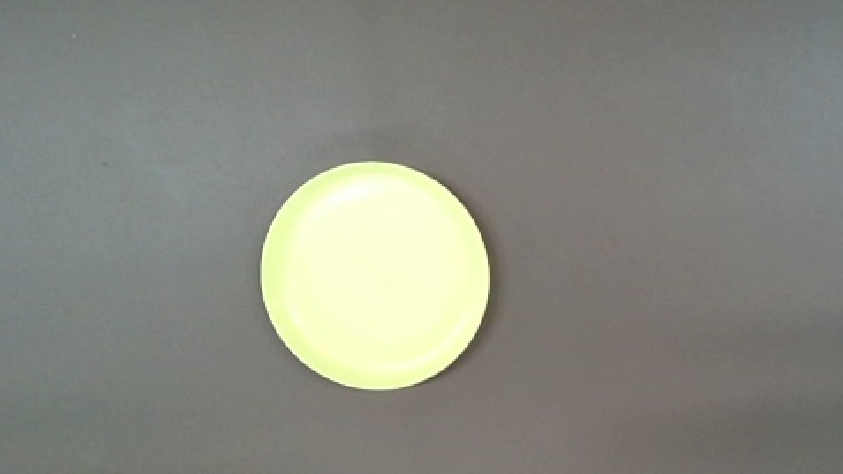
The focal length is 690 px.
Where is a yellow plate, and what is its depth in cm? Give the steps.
Location: (373, 255)
Opposite edges: (262, 275), (488, 275)
Size in pixels = 488 - 262 = 226 px
True size: about 18.4 cm
Depth = focal length * true size / size in pixels = 690 * 18.4 / 226 = 56.2 cm
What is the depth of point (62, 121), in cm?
55.2
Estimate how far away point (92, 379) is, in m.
0.583
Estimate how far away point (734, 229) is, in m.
0.562
